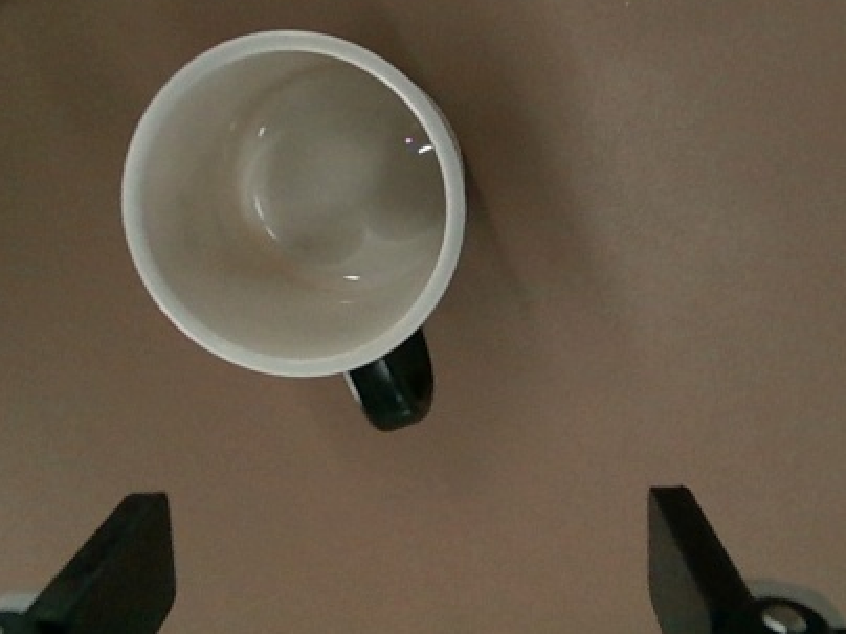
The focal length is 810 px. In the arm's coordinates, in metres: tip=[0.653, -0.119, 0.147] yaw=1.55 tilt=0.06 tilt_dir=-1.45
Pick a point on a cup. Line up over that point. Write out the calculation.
Cup: pixel (296, 176)
Spot straight below the gripper: (457, 315)
Gap right in the picture: about -0.060 m
Gap up in the picture: about 0.053 m
Picture right, in the arm's axes = (cos(yaw), sin(yaw)) = (cos(1.55), sin(1.55)) = (0.021, 1.000)
Picture up, in the arm's axes = (-sin(yaw), cos(yaw)) = (-1.000, 0.021)
Move = gap right * picture right + gap up * picture up = -0.060 * (0.021, 1.000) + 0.053 * (-1.000, 0.021) = (-0.054, -0.059) m
Goal = tip + move = (0.653, -0.119) + (-0.054, -0.059) = (0.599, -0.178) m
Distance to move = sqrt((-0.054)^2 + (-0.059)^2) = 0.080 m
Lined up to begin with (within 0.02 m)? 0.080 >= 0.02, so no
